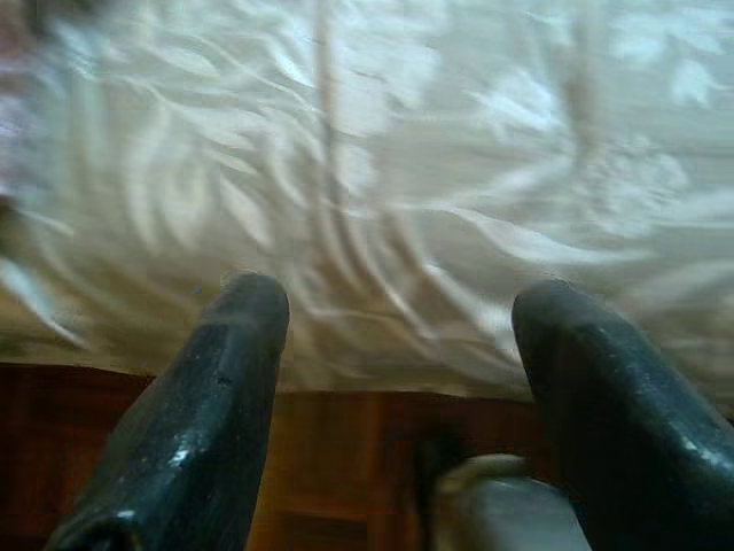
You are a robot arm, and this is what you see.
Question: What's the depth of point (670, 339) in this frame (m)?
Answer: I'd estimate 0.266 m.

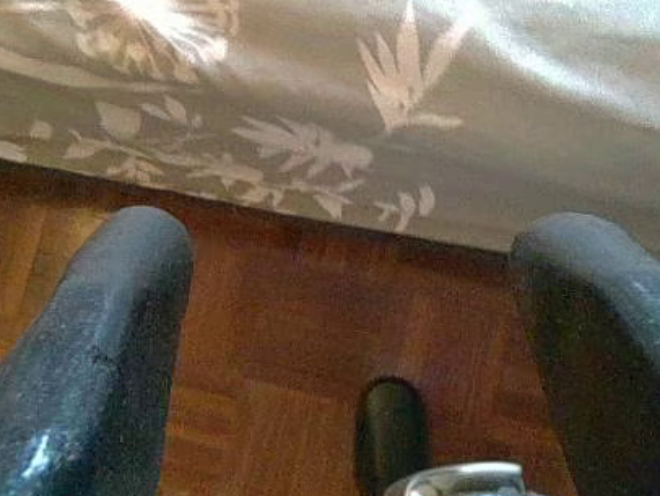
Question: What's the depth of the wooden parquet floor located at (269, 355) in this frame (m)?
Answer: I'd estimate 0.686 m.

